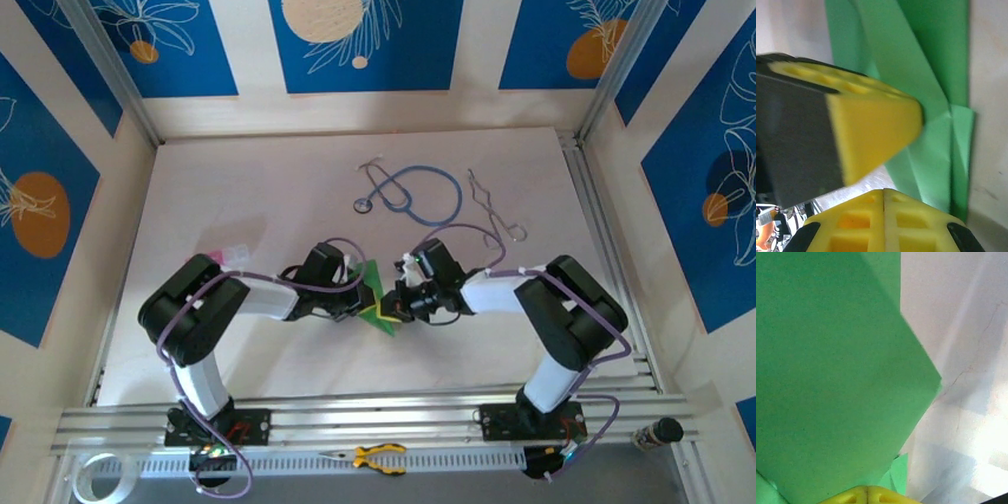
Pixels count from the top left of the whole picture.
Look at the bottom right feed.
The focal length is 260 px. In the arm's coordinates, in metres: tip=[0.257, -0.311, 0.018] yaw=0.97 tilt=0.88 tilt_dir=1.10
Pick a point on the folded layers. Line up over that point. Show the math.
Folded layers: pixel (784, 377)
Going straight down, the gripper lands at: (864, 498)
Offset right in the picture ~ -0.027 m
Offset up in the picture ~ 0.050 m
Picture right, in the arm's axes = (cos(yaw), sin(yaw)) = (cos(0.97), sin(0.97)) = (0.565, 0.825)
Picture up, in the arm's axes = (-sin(yaw), cos(yaw)) = (-0.825, 0.565)
Move = offset right * picture right + offset up * picture up = -0.027 * (0.565, 0.825) + 0.050 * (-0.825, 0.565) = (-0.057, 0.006) m
New position = tip + move = (0.257, -0.311) + (-0.057, 0.006) = (0.200, -0.305) m
Length of the move = sqrt((-0.057)**2 + 0.006**2) = 0.057 m
Lined up before moving (within 0.02 m)? 0.057 >= 0.02, so no
